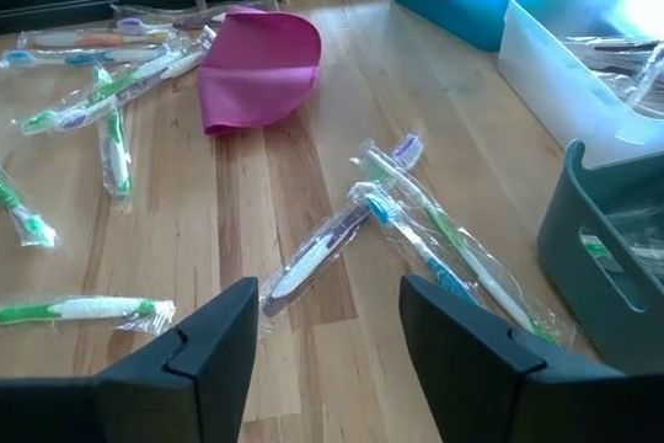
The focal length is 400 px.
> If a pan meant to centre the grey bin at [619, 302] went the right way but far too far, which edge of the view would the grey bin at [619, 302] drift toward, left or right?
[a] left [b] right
a
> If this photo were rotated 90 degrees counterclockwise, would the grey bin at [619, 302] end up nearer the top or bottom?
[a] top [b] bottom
a
